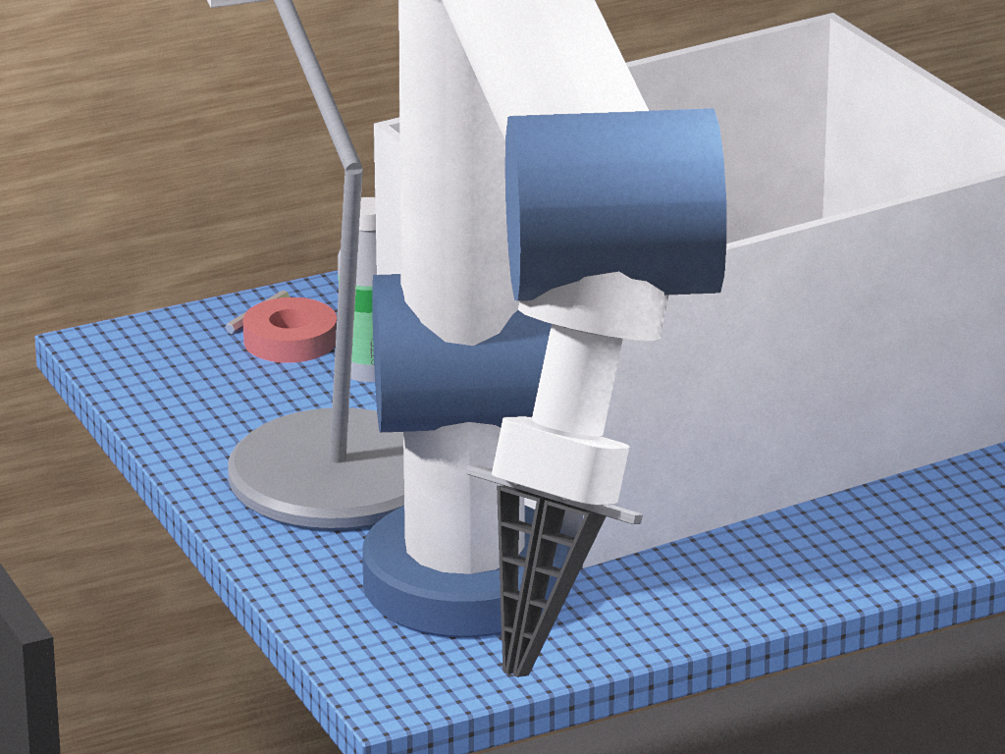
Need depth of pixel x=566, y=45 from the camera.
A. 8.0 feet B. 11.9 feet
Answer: A
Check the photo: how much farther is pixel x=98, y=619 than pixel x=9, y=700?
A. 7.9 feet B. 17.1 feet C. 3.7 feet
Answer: C
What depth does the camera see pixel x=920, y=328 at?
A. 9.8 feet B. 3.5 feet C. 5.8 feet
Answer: A
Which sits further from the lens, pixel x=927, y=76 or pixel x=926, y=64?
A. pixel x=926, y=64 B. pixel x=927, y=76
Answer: A
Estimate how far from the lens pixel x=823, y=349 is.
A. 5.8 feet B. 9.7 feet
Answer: B
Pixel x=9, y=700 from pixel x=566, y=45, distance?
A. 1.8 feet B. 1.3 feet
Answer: A
